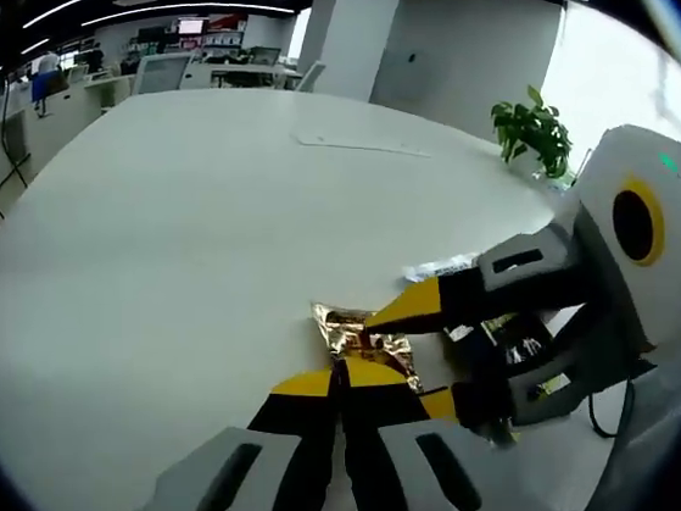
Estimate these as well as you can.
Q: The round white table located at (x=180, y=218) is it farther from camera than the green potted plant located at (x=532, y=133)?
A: No
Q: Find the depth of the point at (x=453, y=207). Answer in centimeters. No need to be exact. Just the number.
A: 33
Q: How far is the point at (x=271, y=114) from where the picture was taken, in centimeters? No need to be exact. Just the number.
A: 48
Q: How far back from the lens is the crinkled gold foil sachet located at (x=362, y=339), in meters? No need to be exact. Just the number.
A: 0.14
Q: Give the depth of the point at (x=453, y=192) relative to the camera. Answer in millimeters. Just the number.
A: 379
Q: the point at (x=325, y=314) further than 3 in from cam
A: Yes
